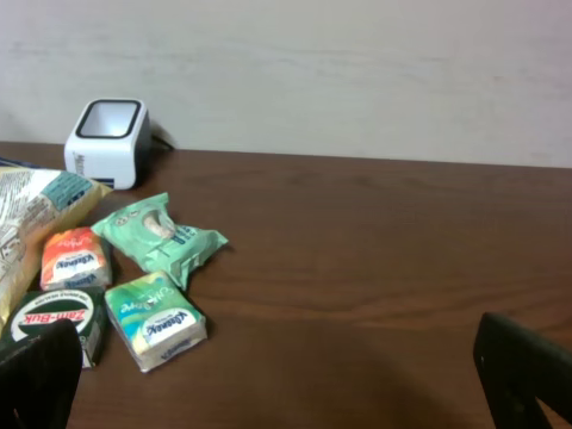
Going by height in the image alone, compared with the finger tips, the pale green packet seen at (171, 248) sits higher.
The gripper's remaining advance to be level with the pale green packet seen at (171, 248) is 222 mm.
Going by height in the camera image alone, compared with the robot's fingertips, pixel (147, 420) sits lower.
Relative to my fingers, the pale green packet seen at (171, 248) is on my left.
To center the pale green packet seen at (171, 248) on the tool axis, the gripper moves 90 mm to the left and 98 mm down.
